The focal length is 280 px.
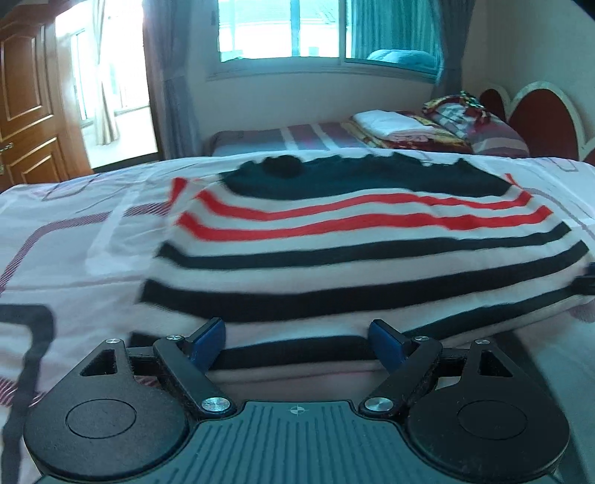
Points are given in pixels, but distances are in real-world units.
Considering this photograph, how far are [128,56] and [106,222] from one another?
3.525 m

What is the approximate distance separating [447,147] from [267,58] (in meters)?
1.228

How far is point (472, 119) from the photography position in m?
1.220

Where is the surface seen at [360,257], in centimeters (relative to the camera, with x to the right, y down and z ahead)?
(4.3, -0.1, 19.4)

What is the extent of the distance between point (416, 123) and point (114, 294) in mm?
1540

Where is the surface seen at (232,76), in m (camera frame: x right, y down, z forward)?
(-0.427, -1.173, 1.452)

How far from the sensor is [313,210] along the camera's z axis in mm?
248

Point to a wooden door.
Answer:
[26, 111]

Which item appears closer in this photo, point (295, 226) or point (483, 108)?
point (295, 226)

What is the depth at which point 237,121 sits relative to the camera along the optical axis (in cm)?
163.0

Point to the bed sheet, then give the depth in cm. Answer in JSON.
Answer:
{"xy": [74, 252], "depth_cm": 21.7}

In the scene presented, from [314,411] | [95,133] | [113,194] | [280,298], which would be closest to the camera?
[314,411]

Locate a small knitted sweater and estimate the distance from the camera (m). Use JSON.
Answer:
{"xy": [353, 252], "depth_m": 0.197}

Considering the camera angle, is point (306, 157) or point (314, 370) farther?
point (306, 157)

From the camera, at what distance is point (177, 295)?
17.2 centimetres

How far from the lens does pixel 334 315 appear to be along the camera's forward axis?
0.165 meters

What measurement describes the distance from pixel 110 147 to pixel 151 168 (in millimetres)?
3413

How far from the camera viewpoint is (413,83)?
1.637 meters

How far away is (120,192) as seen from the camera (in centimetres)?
31.5

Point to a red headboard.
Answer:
(539, 115)

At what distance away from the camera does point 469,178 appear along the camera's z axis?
12.79 inches
